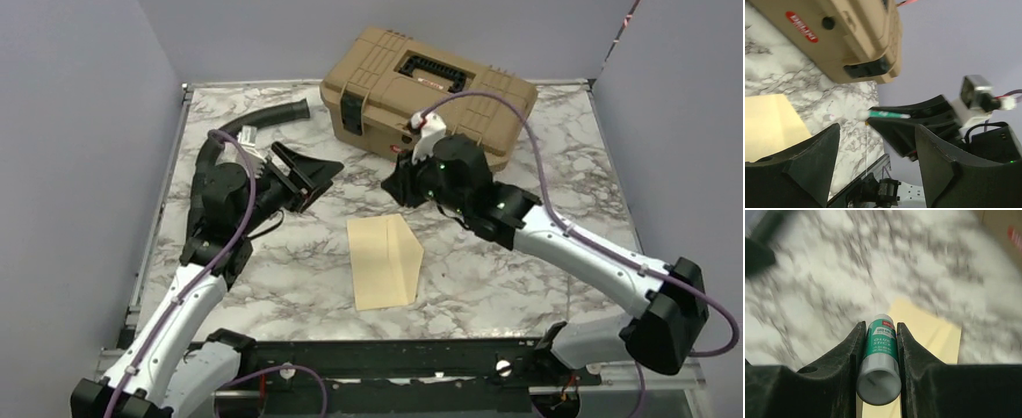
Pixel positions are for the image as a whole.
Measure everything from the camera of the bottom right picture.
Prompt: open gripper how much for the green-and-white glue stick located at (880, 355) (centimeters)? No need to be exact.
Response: Close to 2 centimeters.

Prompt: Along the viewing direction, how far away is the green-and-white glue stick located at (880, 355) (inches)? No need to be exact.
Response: The depth is 4 inches.

